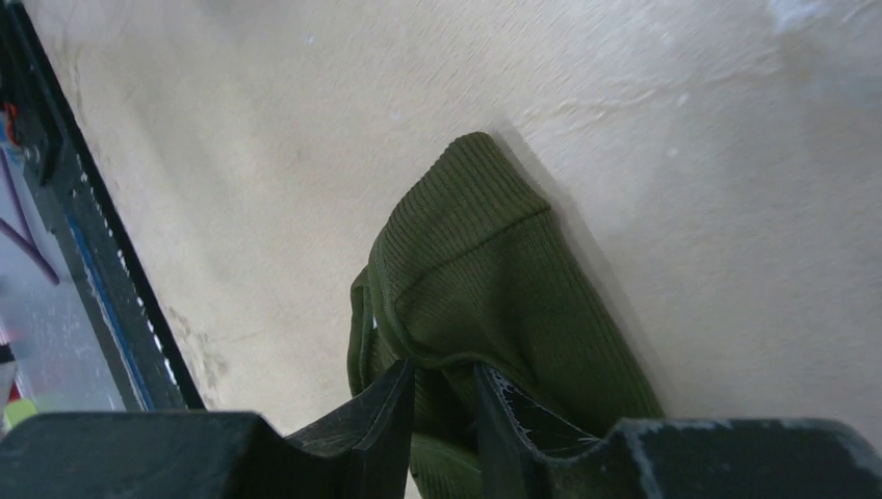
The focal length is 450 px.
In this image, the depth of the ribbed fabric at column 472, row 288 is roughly 5.4 in.
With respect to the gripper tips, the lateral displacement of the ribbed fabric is 0.4 in to the right.
